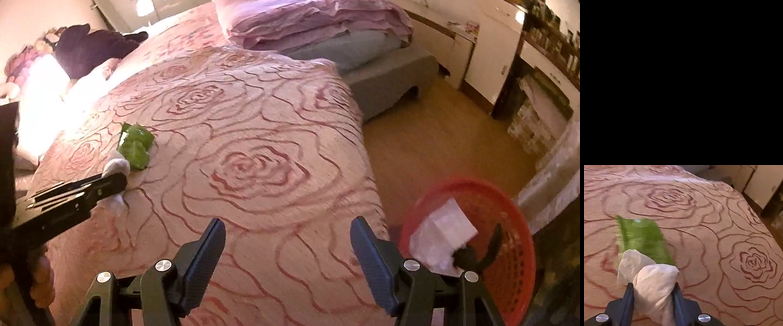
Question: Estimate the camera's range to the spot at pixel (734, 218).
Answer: 25.6 cm

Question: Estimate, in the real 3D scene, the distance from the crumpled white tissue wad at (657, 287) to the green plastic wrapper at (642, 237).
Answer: 5.3 cm

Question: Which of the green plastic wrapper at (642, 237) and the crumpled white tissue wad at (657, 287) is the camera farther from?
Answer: the green plastic wrapper

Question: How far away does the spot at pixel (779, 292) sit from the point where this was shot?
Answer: 19.2 cm

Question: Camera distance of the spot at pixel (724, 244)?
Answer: 20.7 cm

